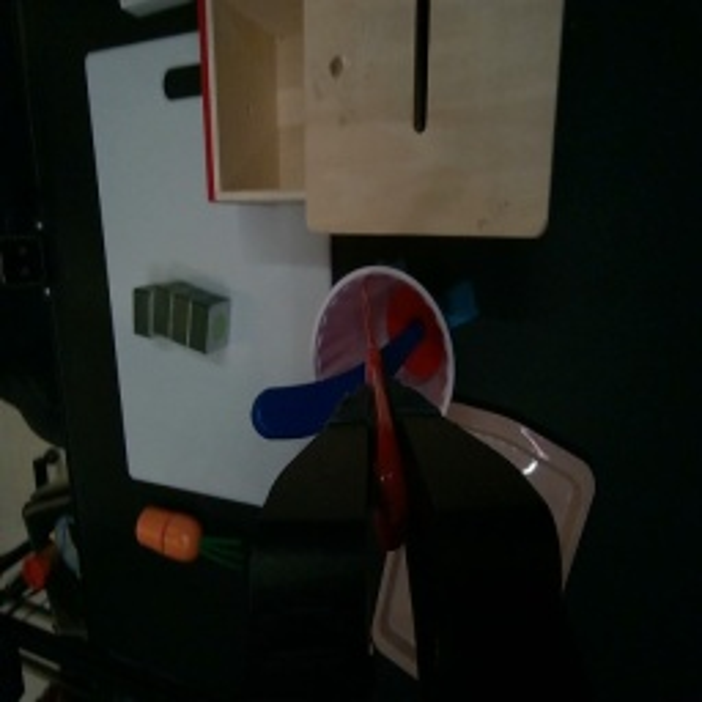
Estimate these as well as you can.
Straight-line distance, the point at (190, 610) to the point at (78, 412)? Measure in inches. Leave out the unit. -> 9.7
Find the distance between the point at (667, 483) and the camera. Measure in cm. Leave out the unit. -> 35.6
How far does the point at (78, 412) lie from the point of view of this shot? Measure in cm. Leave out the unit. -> 56.7
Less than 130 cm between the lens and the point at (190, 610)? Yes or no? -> Yes
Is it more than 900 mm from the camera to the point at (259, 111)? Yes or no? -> No
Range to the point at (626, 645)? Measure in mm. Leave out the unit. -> 389
